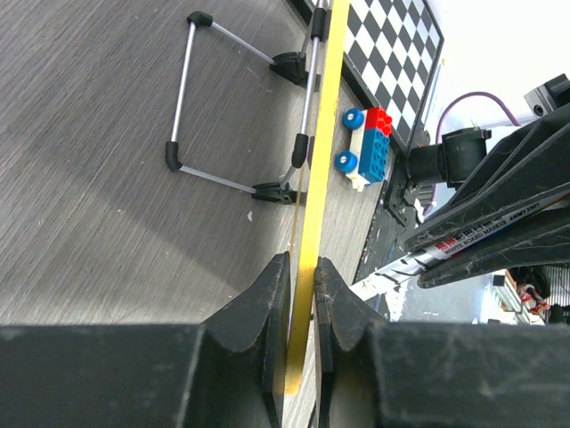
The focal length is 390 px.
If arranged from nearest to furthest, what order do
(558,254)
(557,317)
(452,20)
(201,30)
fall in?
(558,254) → (201,30) → (452,20) → (557,317)

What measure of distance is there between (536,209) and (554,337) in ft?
0.451

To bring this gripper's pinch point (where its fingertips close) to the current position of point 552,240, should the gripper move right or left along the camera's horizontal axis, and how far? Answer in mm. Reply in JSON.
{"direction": "right", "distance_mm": 89}

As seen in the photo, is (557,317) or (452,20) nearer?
(452,20)

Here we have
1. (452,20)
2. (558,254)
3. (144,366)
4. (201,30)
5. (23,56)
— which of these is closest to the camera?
(144,366)

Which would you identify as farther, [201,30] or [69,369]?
[201,30]

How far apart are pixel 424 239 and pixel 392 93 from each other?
48.0 centimetres

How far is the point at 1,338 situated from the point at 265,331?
5.1 cm

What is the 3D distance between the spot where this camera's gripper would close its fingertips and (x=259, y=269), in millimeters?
260

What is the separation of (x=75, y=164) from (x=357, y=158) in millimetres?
327

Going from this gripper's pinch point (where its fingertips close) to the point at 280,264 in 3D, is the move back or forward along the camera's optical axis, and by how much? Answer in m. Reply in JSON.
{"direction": "back", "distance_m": 0.020}

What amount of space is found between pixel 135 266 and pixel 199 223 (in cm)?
6.9

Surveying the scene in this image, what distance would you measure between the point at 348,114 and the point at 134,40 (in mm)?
285

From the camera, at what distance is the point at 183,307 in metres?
0.341

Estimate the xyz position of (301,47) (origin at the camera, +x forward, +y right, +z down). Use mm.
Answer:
(470, 21, -203)

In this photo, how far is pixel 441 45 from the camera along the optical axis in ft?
2.397

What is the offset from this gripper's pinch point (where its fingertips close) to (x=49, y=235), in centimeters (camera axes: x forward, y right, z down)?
(12.5, -16.9, -0.4)

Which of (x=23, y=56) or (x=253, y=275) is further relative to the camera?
(x=253, y=275)

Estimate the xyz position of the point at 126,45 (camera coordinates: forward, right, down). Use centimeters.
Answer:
(32.1, -12.9, -13.8)

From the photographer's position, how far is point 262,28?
0.427m

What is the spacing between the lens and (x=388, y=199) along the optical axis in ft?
1.898

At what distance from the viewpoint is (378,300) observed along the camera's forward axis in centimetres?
55.2

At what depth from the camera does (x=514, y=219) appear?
0.150 meters

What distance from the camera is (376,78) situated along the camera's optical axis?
555 millimetres

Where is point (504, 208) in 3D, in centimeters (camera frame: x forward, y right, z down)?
(14.0, 8.3, -0.2)

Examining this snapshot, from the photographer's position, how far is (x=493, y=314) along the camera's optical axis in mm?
892

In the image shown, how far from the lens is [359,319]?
8.3 centimetres
